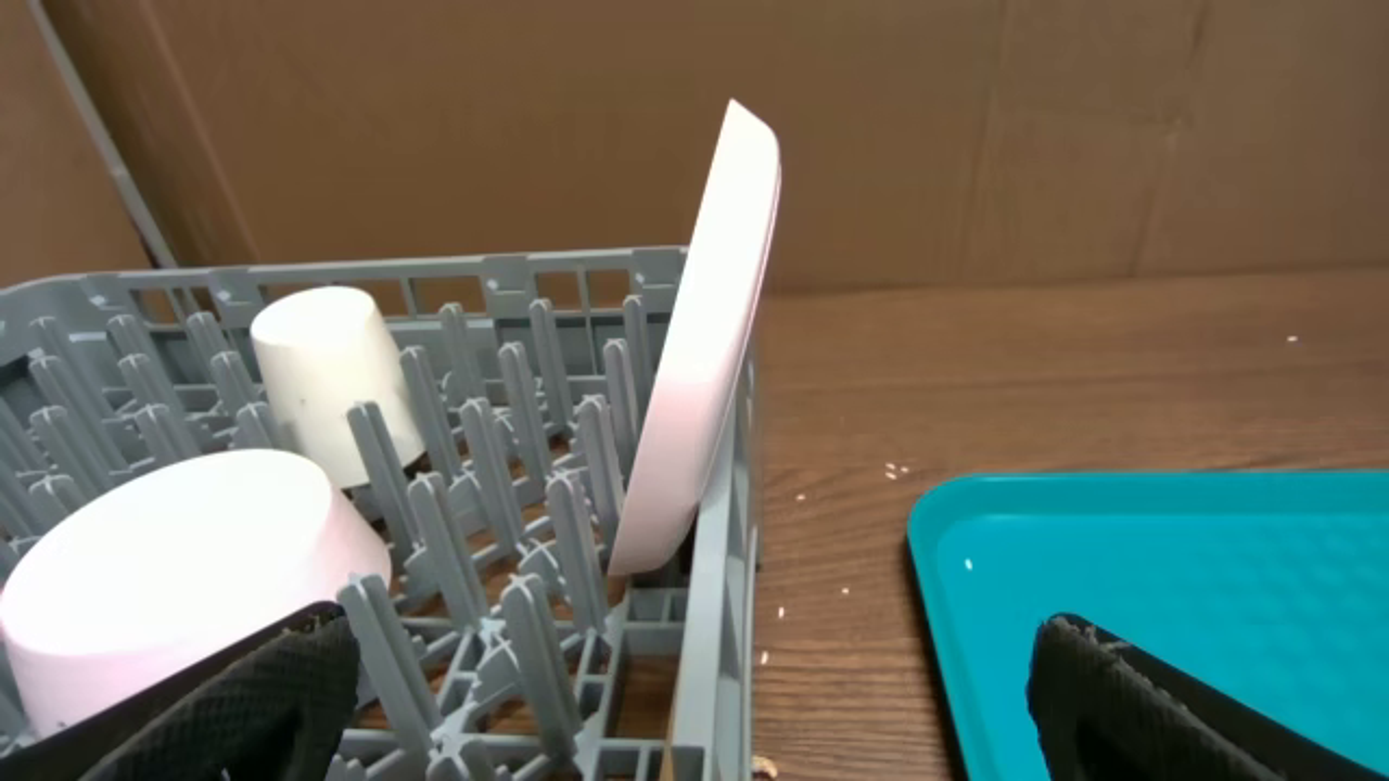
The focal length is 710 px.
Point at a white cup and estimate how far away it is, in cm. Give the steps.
Location: (320, 335)
Opposite edges: (309, 292), (365, 483)
Apparent span = sqrt((365 - 309)**2 + (483 - 292)**2) = 199 px
Real span ~ 10.3 cm
Depth = focal length * real span / apparent span = 710 * 10.3 / 199 = 36.7 cm
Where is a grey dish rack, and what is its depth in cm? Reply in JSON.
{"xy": [94, 335], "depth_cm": 43.3}
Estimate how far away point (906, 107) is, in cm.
53.1
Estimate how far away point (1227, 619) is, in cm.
28.4
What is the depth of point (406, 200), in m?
0.59
